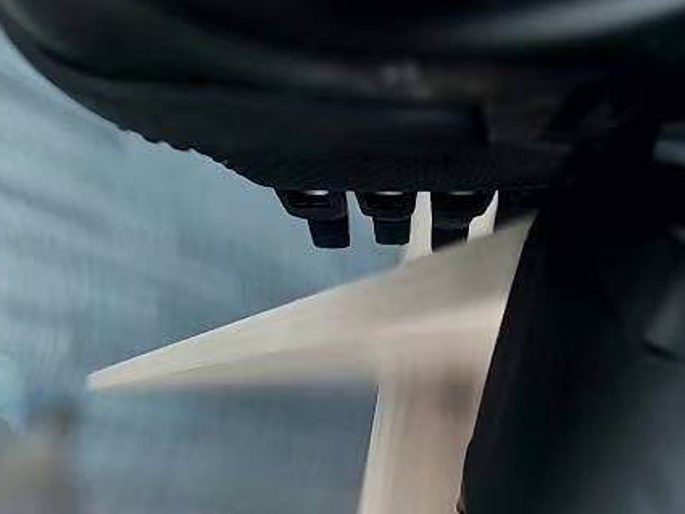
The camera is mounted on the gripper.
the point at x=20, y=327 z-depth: 58 cm
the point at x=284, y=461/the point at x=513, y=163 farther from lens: The point at x=284, y=461
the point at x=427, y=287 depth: 11 cm
